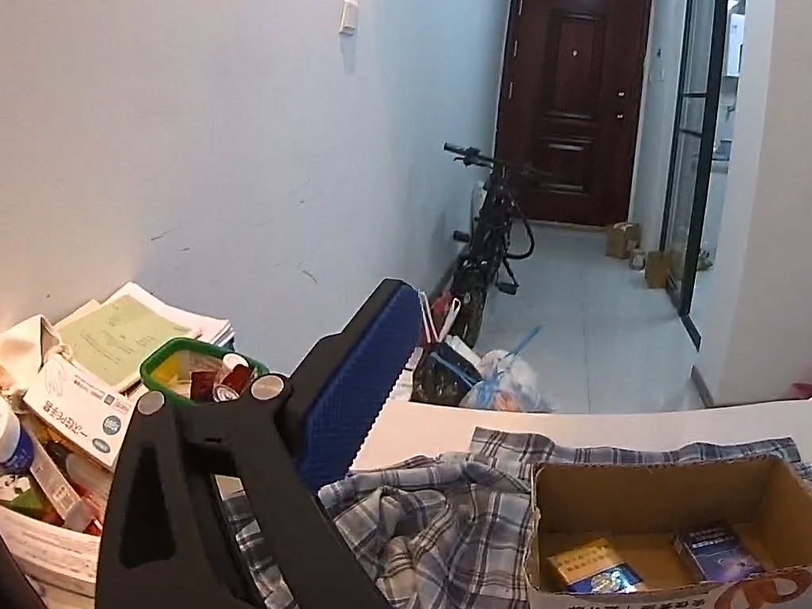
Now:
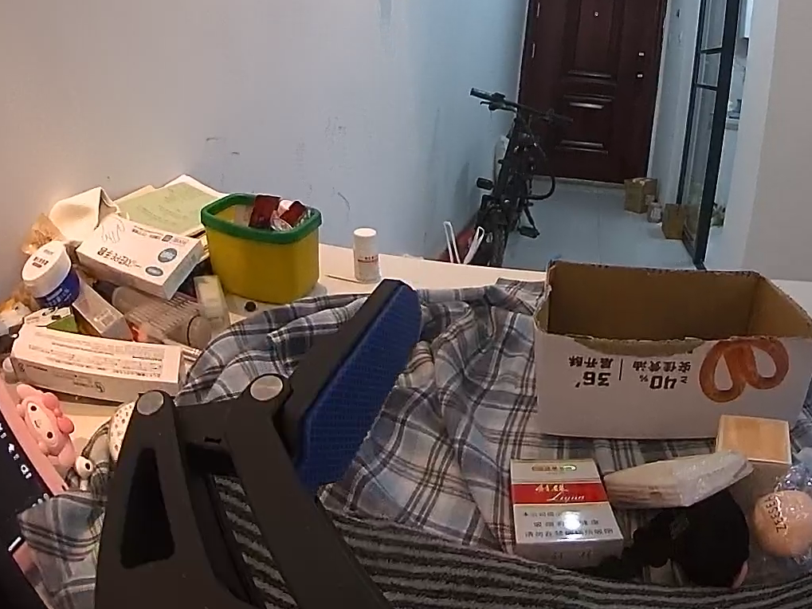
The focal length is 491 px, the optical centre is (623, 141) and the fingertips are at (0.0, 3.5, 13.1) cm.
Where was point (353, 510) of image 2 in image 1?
out of view
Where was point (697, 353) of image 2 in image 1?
[713, 593]
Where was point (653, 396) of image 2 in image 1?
out of view
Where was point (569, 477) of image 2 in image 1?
out of view
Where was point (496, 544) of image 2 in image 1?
out of view
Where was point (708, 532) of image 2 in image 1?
out of view
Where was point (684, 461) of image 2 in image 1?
out of view
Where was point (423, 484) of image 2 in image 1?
out of view
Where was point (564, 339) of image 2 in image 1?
[563, 596]
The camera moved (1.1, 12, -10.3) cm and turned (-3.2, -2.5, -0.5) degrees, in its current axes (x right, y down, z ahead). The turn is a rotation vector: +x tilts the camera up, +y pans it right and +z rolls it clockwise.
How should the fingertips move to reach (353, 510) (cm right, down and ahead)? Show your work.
In image 1: out of view, so can't triangulate
Depth by eye ≈ 19.2 cm
Right of the camera ≈ -15.8 cm
Down from the camera ≈ 21.6 cm
From the fingertips = (right, down, depth) − fingertips = (-15.8, 21.6, 19.2) − (0.0, 3.5, 13.1) = (-15.8, 18.1, 6.1) cm
Between the fingers? no
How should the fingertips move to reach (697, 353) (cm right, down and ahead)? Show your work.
In image 1: (713, 593)
Lens distortion: too large to triangulate
Depth by eye ≈ 31.6 cm
Right of the camera ≈ 5.1 cm
Down from the camera ≈ 14.7 cm
From the fingertips = (right, down, depth) − fingertips = (5.1, 14.7, 31.6) − (0.0, 3.5, 13.1) = (5.1, 11.2, 18.5) cm
Between the fingers? no
